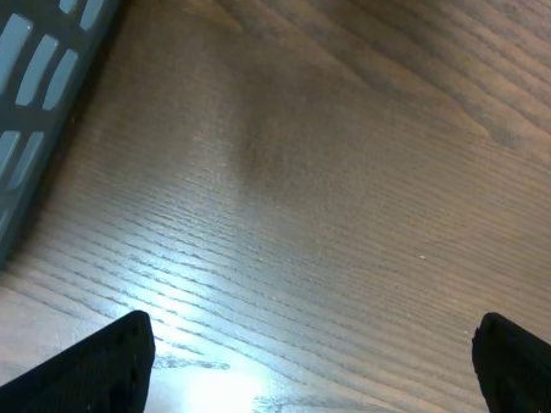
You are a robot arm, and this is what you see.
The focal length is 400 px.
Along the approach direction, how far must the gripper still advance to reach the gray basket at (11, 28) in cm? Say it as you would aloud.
Five centimetres.

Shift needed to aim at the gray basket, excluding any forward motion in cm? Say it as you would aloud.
Left: nine centimetres / up: seven centimetres.

